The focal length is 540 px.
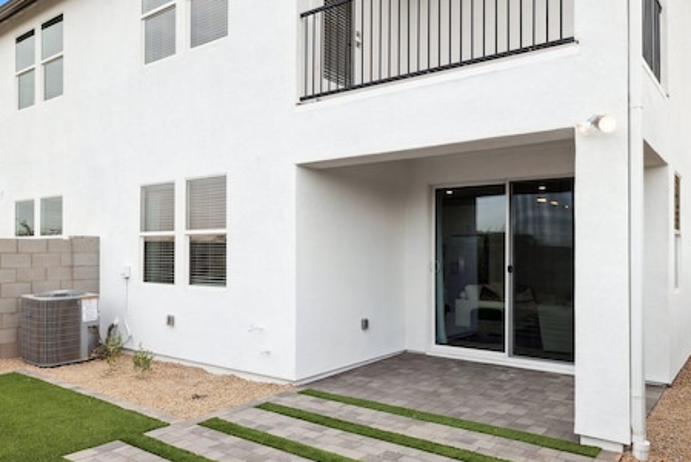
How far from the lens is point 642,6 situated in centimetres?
500

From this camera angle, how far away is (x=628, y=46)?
4.58 metres

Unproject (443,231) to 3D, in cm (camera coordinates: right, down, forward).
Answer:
(150, 2, 832)

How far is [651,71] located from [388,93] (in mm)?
2702

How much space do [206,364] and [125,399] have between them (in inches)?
59.8

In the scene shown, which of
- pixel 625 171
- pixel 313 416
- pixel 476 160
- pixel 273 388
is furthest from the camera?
pixel 476 160

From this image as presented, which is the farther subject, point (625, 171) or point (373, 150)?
point (373, 150)

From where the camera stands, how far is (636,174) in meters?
4.46

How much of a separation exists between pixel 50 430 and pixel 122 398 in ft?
3.93

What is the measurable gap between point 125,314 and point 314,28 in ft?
17.7

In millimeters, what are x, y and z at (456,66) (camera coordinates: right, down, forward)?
(1103, -1630, 5477)

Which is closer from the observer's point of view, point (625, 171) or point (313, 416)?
point (625, 171)

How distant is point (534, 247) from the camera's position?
746cm

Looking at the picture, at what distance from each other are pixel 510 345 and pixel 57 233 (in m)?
8.51

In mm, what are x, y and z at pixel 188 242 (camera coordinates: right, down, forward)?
(-2304, 174, 7907)

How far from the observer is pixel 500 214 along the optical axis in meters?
7.75

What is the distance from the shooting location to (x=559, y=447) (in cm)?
456

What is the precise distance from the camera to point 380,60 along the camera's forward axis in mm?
7813

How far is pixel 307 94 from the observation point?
6.87 m

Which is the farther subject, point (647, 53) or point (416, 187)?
point (416, 187)

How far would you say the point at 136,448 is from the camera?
15.0 feet

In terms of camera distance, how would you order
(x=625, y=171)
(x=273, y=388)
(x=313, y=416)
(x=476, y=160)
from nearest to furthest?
(x=625, y=171)
(x=313, y=416)
(x=273, y=388)
(x=476, y=160)

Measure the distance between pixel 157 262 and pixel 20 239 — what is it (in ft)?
7.49
